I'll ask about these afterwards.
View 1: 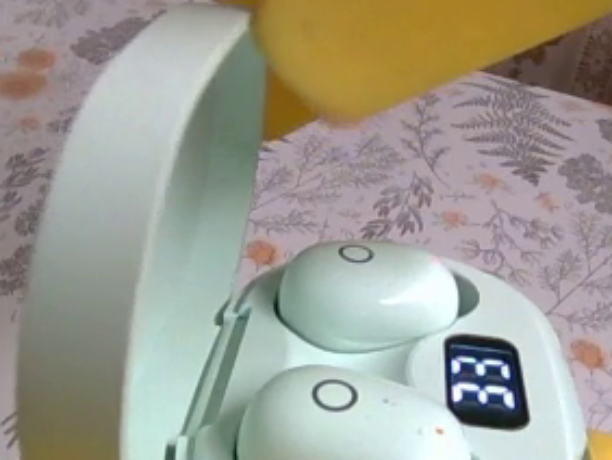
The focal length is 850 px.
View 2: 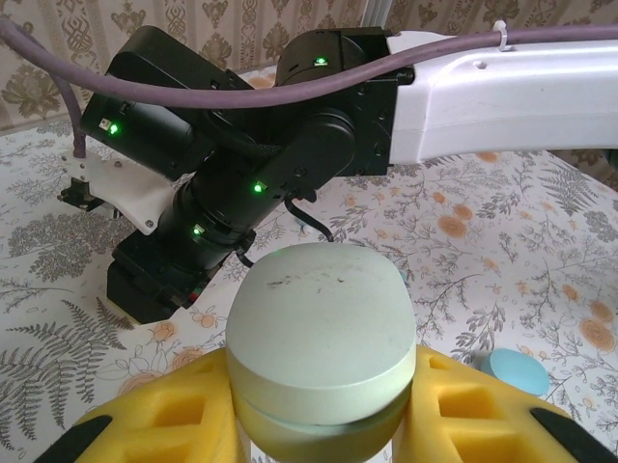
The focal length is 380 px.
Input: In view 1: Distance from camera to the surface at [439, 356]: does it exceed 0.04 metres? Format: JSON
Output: {"value": true}
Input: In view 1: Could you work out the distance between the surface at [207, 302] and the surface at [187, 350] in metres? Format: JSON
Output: {"value_m": 0.01}
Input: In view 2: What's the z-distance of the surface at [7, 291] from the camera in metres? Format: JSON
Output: {"value_m": 0.33}
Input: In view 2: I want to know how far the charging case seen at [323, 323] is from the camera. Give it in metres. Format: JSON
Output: {"value_m": 0.07}
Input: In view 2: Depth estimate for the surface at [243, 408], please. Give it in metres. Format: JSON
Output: {"value_m": 0.07}
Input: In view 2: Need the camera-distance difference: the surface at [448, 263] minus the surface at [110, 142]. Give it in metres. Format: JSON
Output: {"value_m": 0.25}
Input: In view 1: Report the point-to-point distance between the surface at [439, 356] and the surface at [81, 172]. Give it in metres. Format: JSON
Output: {"value_m": 0.04}
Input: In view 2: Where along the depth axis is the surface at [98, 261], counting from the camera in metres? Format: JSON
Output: {"value_m": 0.37}
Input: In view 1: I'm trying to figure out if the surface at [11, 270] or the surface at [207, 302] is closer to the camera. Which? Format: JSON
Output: {"value": "surface at [207, 302]"}
